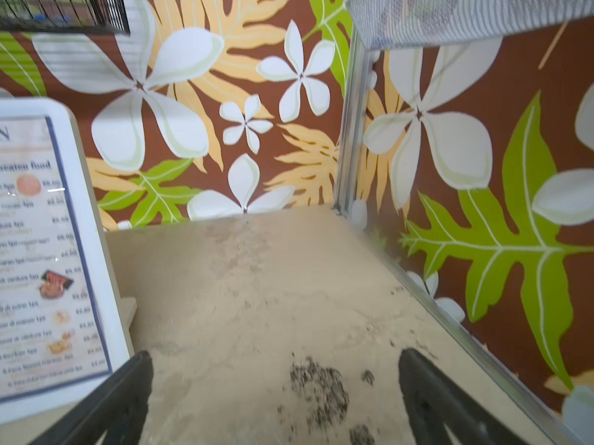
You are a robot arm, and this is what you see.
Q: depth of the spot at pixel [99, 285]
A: 0.186m
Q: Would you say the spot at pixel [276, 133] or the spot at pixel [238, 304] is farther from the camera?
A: the spot at pixel [276, 133]
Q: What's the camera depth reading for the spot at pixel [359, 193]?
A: 0.557m
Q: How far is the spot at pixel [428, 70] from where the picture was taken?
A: 0.352m
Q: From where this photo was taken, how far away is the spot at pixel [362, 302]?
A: 0.314m
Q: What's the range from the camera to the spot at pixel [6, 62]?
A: 0.317m
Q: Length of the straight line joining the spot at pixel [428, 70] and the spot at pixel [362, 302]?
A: 0.300m
